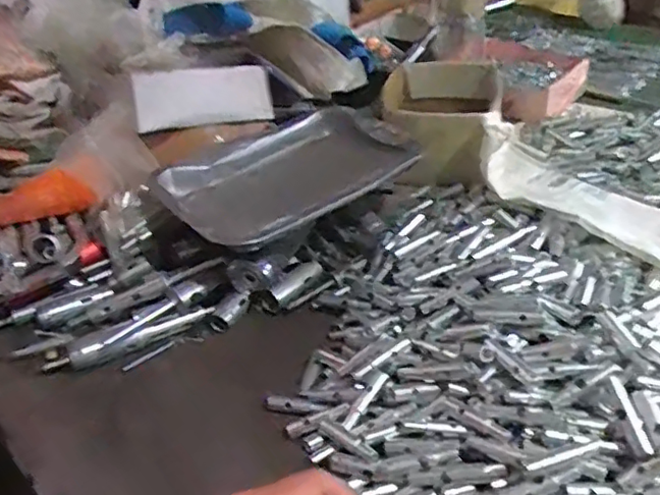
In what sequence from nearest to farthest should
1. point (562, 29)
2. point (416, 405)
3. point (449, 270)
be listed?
1. point (416, 405)
2. point (449, 270)
3. point (562, 29)

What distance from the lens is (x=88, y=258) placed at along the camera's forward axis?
0.625 meters

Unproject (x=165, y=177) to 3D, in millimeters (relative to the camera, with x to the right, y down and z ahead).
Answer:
(-165, -70, 620)

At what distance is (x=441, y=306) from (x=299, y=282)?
6.01 inches

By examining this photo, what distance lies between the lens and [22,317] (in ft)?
1.888

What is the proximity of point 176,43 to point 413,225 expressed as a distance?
0.335m

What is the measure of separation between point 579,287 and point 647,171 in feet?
1.066

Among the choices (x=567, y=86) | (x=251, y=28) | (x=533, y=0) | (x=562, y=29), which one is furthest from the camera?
(x=533, y=0)

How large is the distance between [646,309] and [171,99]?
480 mm

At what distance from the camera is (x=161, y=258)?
0.619m

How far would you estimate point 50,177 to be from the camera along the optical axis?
563mm

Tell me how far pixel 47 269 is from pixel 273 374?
0.227 metres

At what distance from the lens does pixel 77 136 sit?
1.920ft

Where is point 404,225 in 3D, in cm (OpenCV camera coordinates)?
(7.5, -2.2, 61.6)

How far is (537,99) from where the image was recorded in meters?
0.874

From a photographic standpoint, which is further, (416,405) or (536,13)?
(536,13)

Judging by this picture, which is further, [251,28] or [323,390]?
[251,28]

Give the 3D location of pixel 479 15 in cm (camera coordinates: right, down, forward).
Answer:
(19.6, -30.4, 81.0)

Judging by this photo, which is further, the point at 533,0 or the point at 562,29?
the point at 533,0

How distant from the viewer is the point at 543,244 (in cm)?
53.6

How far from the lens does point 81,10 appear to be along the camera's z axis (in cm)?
68.2

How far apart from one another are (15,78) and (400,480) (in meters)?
0.502

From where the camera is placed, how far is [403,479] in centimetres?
41.3
